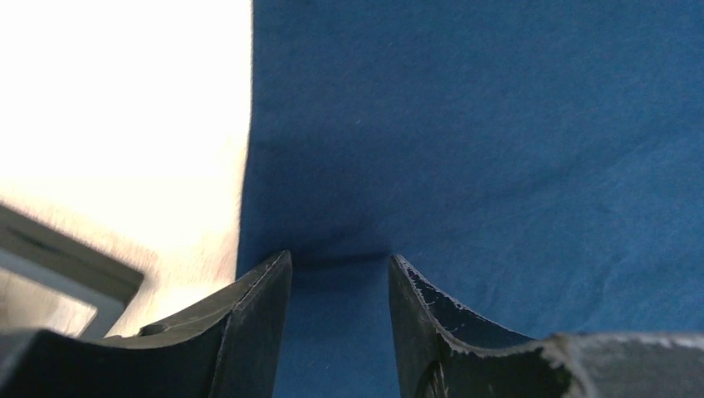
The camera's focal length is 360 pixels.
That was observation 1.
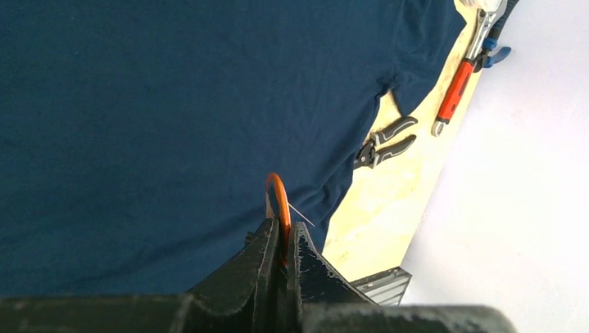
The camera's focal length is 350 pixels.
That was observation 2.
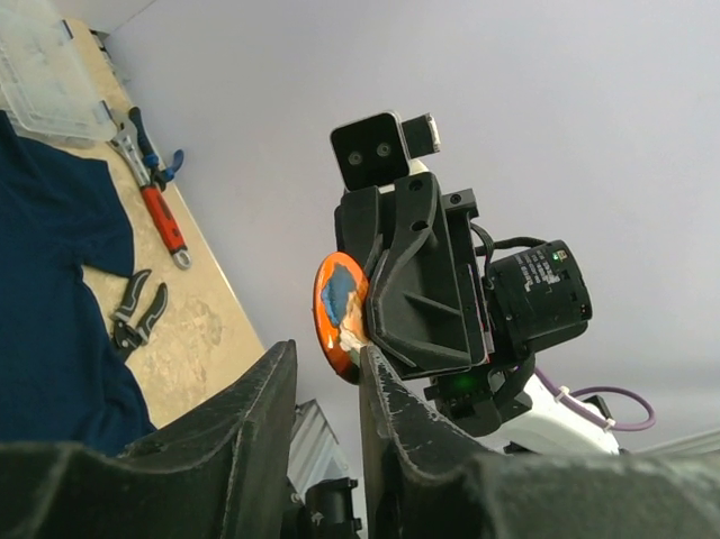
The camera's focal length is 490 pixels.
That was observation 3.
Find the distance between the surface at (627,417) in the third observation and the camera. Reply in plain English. It's 76.8 cm away.
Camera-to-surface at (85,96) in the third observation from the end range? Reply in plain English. The camera is 11.5 cm from the surface at (85,96) in the third observation from the end.
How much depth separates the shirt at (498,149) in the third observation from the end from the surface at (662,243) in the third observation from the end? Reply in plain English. The gap is 4.4 cm.
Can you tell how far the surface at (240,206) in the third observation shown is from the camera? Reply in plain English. About 83.9 cm from the camera.
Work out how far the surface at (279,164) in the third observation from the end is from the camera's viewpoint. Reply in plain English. Around 13.5 cm.
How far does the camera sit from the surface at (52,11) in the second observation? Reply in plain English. 22.1 cm, roughly.
